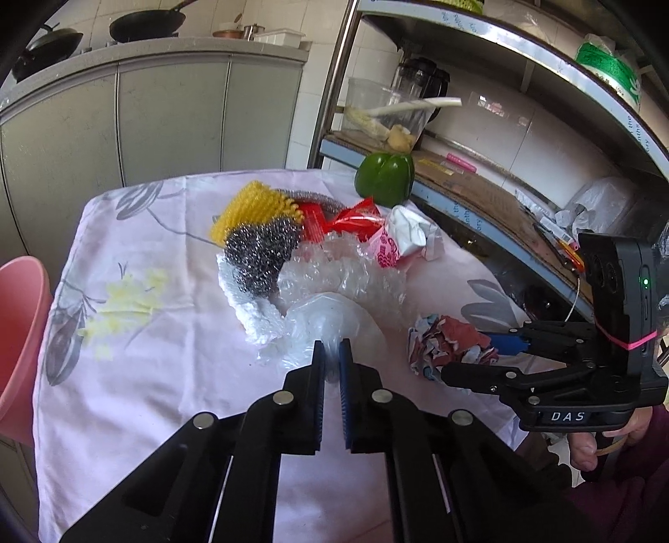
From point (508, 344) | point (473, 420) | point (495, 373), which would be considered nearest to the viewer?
point (473, 420)

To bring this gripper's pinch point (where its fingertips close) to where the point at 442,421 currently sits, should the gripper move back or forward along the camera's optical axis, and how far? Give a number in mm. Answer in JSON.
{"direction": "back", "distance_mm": 61}

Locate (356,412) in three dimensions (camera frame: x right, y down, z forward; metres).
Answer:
(0.008, 0.041, 0.075)

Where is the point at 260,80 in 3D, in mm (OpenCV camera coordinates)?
(-273, -765, 719)

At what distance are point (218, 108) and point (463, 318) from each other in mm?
944

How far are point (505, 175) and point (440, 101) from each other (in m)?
0.370

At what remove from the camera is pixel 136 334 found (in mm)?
153

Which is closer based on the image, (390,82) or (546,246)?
(546,246)

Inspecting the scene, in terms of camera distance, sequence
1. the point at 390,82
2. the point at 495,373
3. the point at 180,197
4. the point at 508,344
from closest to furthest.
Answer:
1. the point at 495,373
2. the point at 508,344
3. the point at 180,197
4. the point at 390,82

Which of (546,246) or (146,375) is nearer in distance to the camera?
(146,375)

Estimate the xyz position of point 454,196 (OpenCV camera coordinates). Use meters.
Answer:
(0.240, -0.172, 0.447)

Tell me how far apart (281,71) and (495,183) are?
0.908 metres

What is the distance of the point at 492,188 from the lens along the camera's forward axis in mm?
584

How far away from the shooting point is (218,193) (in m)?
0.311

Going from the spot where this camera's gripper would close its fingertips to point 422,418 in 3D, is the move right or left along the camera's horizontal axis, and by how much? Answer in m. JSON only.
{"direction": "right", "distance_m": 0.027}

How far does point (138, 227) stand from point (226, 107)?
0.741 metres

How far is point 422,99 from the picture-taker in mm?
467

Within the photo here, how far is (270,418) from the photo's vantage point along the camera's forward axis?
0.222 feet

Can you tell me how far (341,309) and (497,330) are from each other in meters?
0.215

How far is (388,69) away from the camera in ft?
2.174

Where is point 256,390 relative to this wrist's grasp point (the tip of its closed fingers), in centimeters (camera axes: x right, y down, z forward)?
(-5.0, 3.6, 2.3)

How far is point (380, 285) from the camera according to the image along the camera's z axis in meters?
0.160

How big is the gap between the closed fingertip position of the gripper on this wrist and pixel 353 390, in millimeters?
46

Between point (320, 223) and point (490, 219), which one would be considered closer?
point (320, 223)

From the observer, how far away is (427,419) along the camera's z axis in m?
0.071

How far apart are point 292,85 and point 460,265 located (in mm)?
1035

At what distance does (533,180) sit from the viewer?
1.928ft
